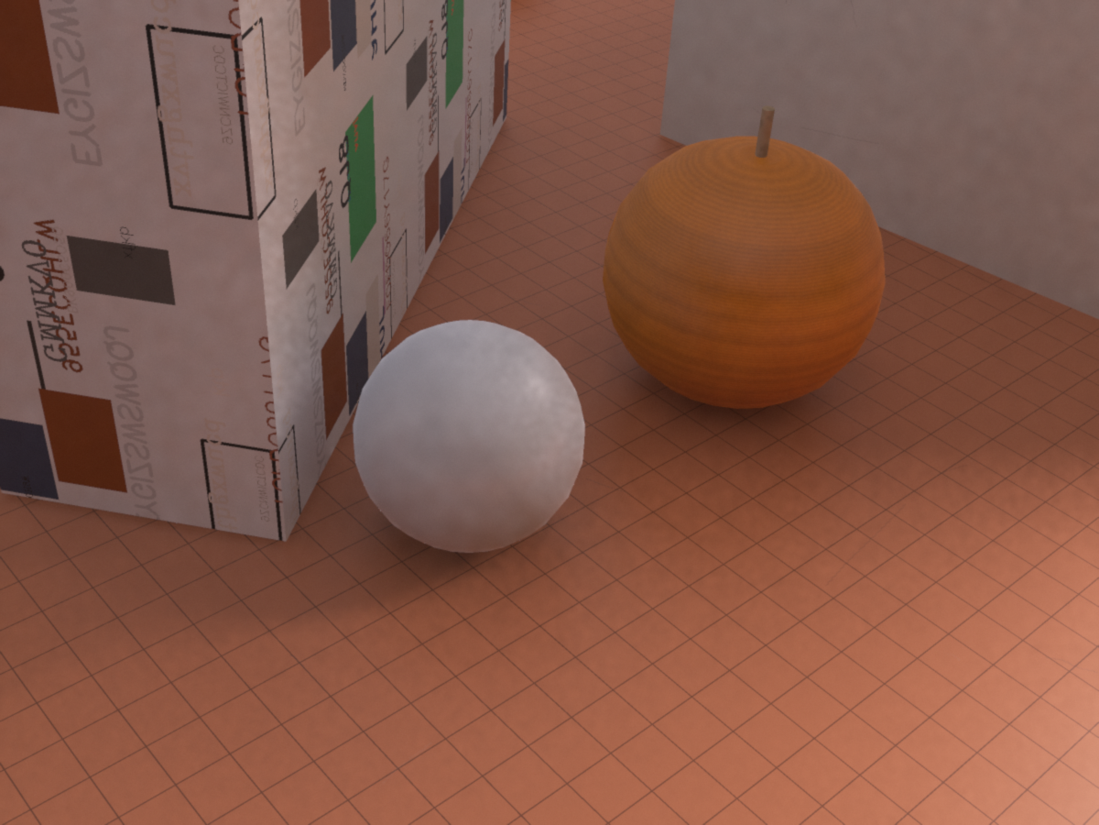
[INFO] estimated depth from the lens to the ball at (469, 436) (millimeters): 225
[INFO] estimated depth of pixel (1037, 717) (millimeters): 227
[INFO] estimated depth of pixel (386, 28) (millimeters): 265
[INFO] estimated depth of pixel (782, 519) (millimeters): 265
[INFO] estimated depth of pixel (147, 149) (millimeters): 206
